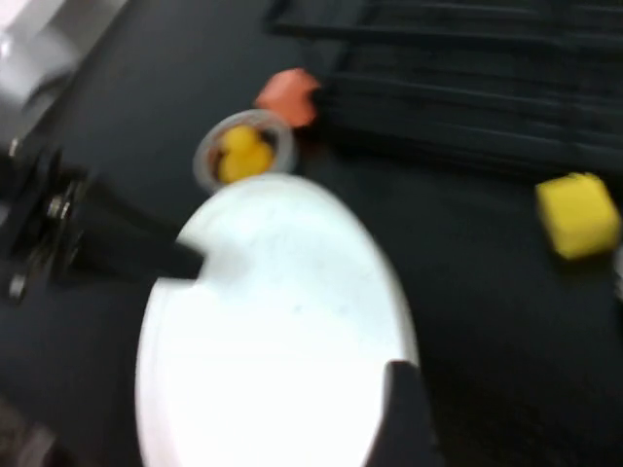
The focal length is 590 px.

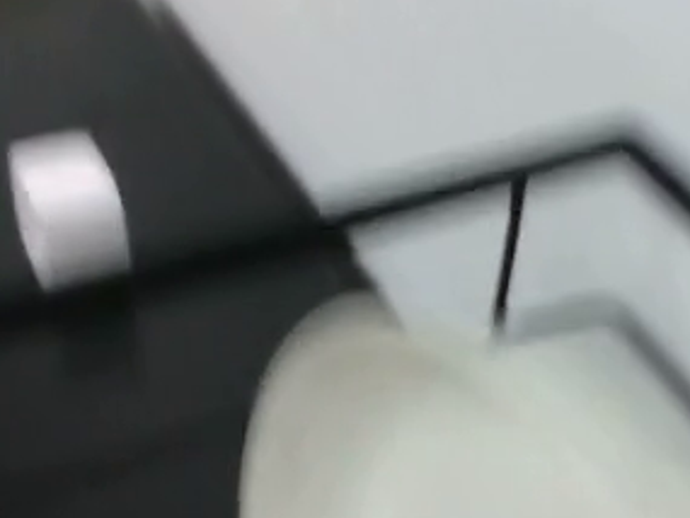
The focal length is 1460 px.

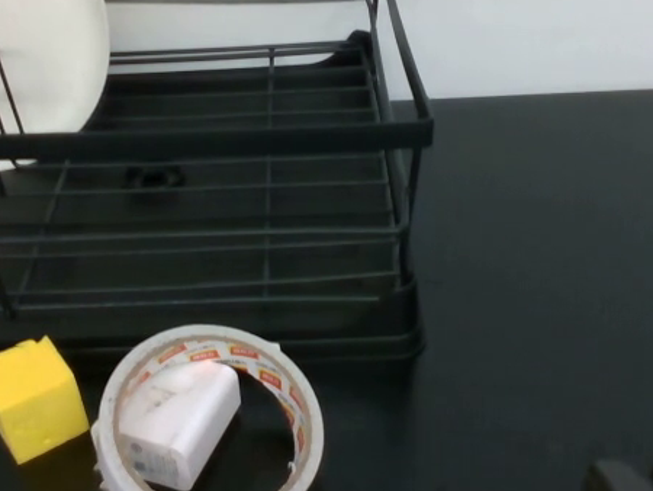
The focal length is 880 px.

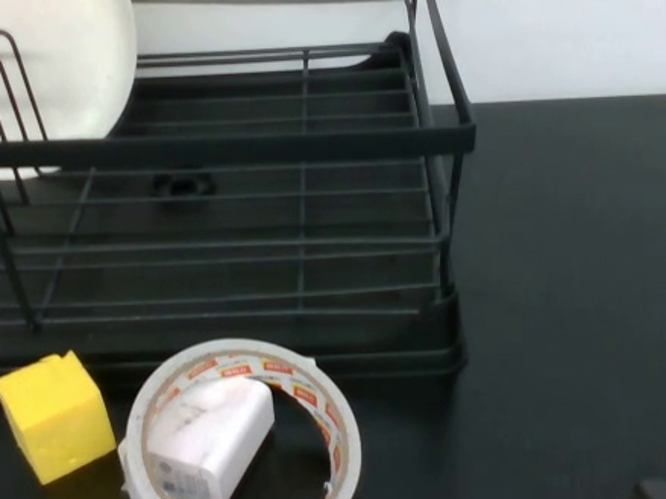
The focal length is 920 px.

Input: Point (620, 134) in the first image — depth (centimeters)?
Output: 42.4 cm
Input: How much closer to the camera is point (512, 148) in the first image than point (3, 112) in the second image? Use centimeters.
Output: 13.3 cm
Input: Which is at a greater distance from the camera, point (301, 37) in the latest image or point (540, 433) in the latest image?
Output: point (301, 37) in the latest image
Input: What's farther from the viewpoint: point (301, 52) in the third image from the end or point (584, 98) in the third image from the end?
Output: point (301, 52) in the third image from the end
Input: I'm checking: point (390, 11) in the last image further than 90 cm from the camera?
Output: no
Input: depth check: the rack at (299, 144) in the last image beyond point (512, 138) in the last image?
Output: no
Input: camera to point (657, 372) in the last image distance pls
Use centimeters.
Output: 43.4 cm
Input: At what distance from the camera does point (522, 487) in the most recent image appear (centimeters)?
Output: 38.1 cm
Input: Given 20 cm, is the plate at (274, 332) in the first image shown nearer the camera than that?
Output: no
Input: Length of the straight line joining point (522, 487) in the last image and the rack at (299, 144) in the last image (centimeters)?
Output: 16.9 cm
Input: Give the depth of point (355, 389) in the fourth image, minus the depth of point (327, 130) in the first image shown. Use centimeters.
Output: -10.3 cm
